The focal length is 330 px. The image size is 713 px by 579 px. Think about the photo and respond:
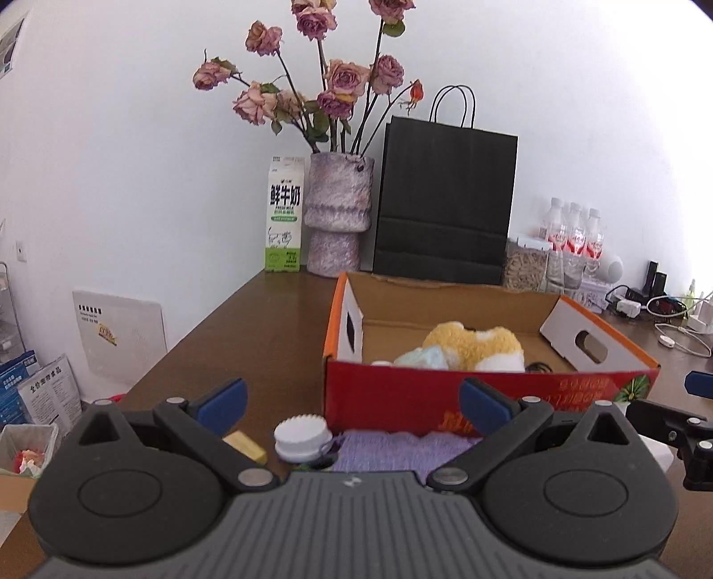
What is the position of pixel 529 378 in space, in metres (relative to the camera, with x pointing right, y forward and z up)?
(0.129, 0.216, -0.059)

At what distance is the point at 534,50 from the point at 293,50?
22.84 inches

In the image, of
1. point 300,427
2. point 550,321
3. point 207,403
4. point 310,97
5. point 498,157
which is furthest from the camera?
point 310,97

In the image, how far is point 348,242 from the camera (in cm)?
64.4

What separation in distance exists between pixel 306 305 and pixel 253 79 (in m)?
0.559

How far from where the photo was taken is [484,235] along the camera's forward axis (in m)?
0.601

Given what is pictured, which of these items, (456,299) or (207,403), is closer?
(207,403)

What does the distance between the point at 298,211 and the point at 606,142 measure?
0.799 m

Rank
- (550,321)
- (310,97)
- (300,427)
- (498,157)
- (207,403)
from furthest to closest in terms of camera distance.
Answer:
(310,97), (498,157), (550,321), (300,427), (207,403)

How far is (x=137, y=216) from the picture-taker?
75.5 centimetres

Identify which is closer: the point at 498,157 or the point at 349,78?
the point at 349,78

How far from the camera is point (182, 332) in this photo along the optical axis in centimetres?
85.4

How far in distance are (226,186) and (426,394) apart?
0.694m

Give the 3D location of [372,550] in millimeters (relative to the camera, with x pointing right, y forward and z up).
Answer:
(3, 40, -39)

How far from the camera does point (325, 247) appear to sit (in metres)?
0.645

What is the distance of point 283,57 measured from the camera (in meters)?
0.609

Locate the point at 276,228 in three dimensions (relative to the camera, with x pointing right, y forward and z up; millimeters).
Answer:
(-153, 644, 138)

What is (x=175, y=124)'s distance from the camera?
2.206ft

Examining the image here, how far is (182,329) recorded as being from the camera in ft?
2.790

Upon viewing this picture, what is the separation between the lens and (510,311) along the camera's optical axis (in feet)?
1.453

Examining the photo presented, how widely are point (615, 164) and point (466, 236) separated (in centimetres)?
52.3

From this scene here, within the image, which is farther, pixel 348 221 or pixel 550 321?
pixel 348 221

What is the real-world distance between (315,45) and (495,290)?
654 millimetres
